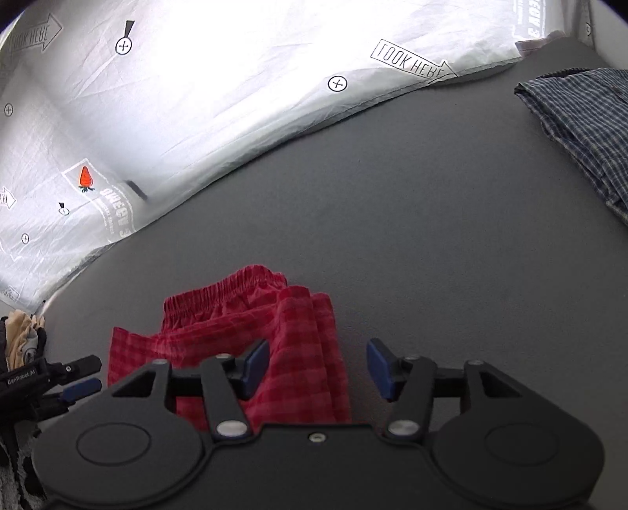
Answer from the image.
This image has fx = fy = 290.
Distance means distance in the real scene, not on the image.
A straight line from point (x=408, y=388) to point (x=344, y=270) would be 18 cm long.
Point (x=144, y=157) has a depth from the camera of 39 cm.
In this image, the depth of point (x=344, y=270) is roughly 25 cm.
The range from the camera to point (x=408, y=388) is 7 cm.
For point (x=176, y=79) versus point (x=272, y=91), closer to the camera is point (x=176, y=79).
Seen from the camera, point (x=114, y=253) lies at a depth of 51 cm.
Relative to the camera, point (x=176, y=319) sits at a depth of 23 cm.
